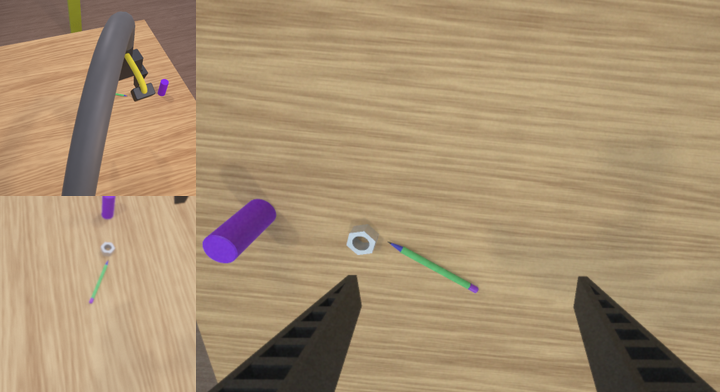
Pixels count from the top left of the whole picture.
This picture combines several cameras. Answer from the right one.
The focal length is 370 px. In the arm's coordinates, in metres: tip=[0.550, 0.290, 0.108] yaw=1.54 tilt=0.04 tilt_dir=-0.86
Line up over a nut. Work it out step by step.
Nut: at (359, 244)
Spot straight below the gripper: (476, 152)
Offset right in the image ≈ -0.116 m
Offset up in the image ≈ -0.097 m
Image right, in the arm's axes = (cos(yaw), sin(yaw)) = (cos(1.54), sin(1.54)) = (0.031, 1.000)
Image up, in the arm's axes = (-sin(yaw), cos(yaw)) = (-1.000, 0.031)
Move = offset right × image right + offset up × image up = -0.116 × (0.031, 1.000) + (-0.097) × (-1.000, 0.031) = (0.093, -0.119) m
Target = tip + move = (0.550, 0.290) + (0.093, -0.119) = (0.643, 0.171) m
Length of the move = √(0.093² + (-0.119)²) = 0.151 m
Already lined up (within 0.02 m)? 0.151 ≥ 0.02, so no
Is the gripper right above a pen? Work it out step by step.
Pen: at (436, 267)
Spot straight below the gripper: (476, 152)
Offset right in the image ≈ -0.040 m
Offset up in the image ≈ -0.123 m
Image right, in the arm's axes = (cos(yaw), sin(yaw)) = (cos(1.54), sin(1.54)) = (0.031, 1.000)
Image up, in the arm's axes = (-sin(yaw), cos(yaw)) = (-1.000, 0.031)
Move = offset right × image right + offset up × image up = -0.040 × (0.031, 1.000) + (-0.123) × (-1.000, 0.031) = (0.122, -0.044) m
Target = tip + move = (0.550, 0.290) + (0.122, -0.044) = (0.672, 0.246) m
Length of the move = √(0.122² + (-0.044)²) = 0.130 m
Lined up (within 0.02 m)? 0.130 ≥ 0.02, so no
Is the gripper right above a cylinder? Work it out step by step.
Cylinder: at (238, 231)
Spot straight below the gripper: (476, 152)
Offset right in the image ≈ -0.198 m
Offset up in the image ≈ -0.054 m
Image right, in the arm's axes = (cos(yaw), sin(yaw)) = (cos(1.54), sin(1.54)) = (0.031, 1.000)
Image up, in the arm's axes = (-sin(yaw), cos(yaw)) = (-1.000, 0.031)
Move = offset right × image right + offset up × image up = -0.198 × (0.031, 1.000) + (-0.054) × (-1.000, 0.031) = (0.048, -0.200) m
Target = tip + move = (0.550, 0.290) + (0.048, -0.200) = (0.598, 0.090) m
Length of the move = √(0.048² + (-0.200)²) = 0.206 m
Lined up (within 0.02 m)? 0.206 ≥ 0.02, so no
